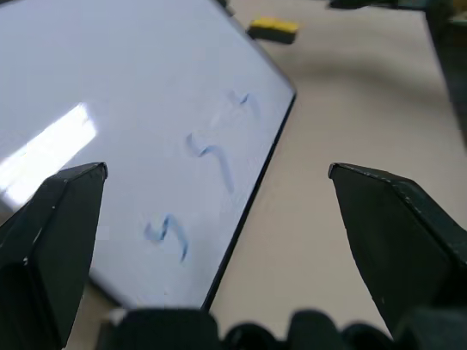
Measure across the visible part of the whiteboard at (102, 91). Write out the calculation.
Real span ≈ 19.2 cm
Endpoints: (1, 3), (242, 213)
Span in pixels = sqrt((242 - 1)^2 + (213 - 3)^2) = 320 px
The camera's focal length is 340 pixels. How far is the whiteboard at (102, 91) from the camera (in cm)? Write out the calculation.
Distance = focal length * real span / span in pixels = 340 * 19.2 / 320 = 20.4 cm
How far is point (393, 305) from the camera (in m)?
0.072
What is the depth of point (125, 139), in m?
0.198
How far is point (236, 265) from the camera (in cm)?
21.0
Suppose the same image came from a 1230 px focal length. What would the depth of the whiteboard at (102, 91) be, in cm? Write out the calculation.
Distance = focal length * real span / span in pixels = 1230 * 19.2 / 320 = 73.8 cm
